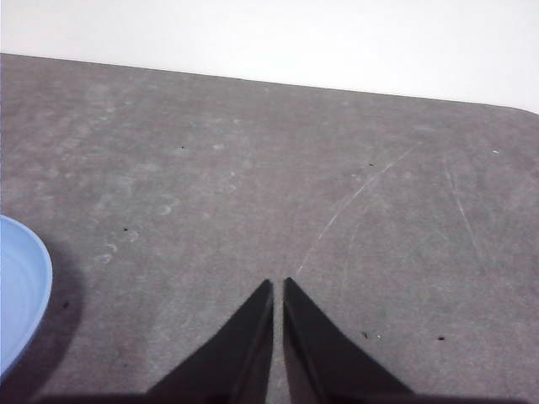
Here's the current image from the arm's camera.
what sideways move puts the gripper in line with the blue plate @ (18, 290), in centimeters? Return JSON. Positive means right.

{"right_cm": -17}

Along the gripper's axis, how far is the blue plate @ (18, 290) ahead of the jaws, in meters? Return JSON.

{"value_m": 0.11}

